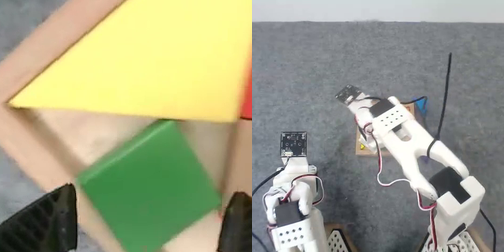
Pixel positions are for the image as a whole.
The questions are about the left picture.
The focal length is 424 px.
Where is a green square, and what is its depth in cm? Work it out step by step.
Location: (149, 184)
Edge pixels: (105, 222), (197, 157)
Apparent size = sqrt((197 - 105)**2 + (222 - 157)**2) = 113 px
Actual size ~ 3.7 cm
Distance = focal length * actual size / apparent size = 424 * 3.7 / 113 = 13.9 cm
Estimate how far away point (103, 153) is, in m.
0.144
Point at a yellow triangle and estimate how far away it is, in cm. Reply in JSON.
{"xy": [177, 49], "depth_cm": 12.3}
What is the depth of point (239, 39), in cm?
12.1
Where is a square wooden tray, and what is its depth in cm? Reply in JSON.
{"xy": [75, 7], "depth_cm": 11.9}
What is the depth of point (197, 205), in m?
0.140
